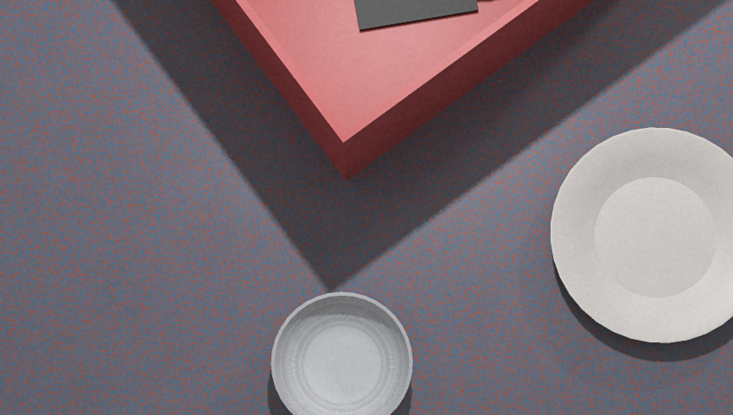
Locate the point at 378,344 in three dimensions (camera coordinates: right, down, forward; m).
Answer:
(0.010, 0.115, 1.412)

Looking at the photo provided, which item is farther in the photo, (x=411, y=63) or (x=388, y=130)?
(x=411, y=63)

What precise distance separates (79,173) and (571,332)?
441 mm

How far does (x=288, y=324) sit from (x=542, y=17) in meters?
0.327

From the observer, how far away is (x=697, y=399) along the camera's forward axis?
1.411 m

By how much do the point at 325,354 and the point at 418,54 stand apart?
0.272 metres

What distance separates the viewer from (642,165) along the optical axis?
1.433 metres

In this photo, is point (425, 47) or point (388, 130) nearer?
point (388, 130)

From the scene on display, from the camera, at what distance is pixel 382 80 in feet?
4.761

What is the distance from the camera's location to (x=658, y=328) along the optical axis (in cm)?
140.3

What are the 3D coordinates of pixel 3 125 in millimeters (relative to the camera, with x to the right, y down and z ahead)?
(-312, -70, 1449)

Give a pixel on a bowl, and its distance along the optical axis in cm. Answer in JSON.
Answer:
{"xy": [341, 357], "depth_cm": 141.3}

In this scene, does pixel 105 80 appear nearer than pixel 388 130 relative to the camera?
No

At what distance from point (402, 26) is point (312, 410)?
340mm

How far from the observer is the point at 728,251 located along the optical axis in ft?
4.664

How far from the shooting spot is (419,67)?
57.20 inches

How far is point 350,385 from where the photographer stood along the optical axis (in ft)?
4.623

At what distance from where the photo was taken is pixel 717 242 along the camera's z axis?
4.681 feet
